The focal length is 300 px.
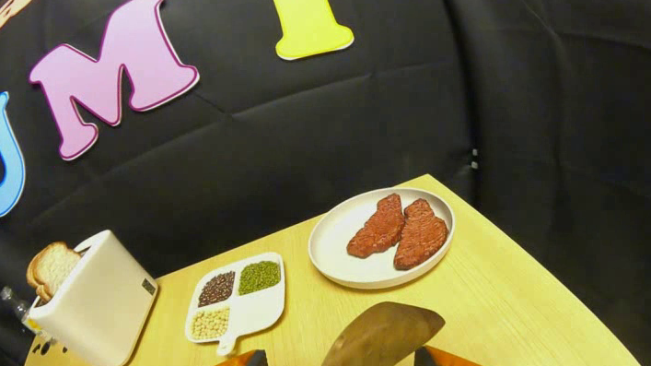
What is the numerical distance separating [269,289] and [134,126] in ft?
1.455

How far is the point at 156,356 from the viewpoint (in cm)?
30.2

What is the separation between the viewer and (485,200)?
0.776 m

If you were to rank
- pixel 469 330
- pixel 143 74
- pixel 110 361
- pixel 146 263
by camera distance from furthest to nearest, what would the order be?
pixel 146 263
pixel 143 74
pixel 110 361
pixel 469 330

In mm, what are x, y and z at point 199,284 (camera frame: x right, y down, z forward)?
(-206, 178, 419)

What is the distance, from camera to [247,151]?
1.897 ft

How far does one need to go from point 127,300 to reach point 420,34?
2.786 ft

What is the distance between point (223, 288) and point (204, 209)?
0.797 feet

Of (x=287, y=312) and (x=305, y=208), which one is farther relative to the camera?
(x=305, y=208)

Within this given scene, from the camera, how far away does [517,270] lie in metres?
0.264

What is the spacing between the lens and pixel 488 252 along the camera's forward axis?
306mm

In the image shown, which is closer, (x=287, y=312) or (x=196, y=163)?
(x=287, y=312)

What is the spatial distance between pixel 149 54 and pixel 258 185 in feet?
1.301

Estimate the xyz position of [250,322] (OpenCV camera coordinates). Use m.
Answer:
(-0.093, 0.188, 0.313)

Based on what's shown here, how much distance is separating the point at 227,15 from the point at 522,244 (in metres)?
0.973

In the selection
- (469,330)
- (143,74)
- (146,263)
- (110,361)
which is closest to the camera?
(469,330)

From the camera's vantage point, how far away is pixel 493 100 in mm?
621

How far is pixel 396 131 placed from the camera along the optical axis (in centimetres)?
66.1

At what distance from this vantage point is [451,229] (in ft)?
1.067

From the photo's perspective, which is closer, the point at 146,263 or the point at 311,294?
the point at 311,294

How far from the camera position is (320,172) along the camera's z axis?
63.9 centimetres

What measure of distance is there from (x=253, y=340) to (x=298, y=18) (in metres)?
0.635

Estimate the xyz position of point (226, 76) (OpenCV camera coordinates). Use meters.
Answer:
(-0.191, -0.239, 0.520)
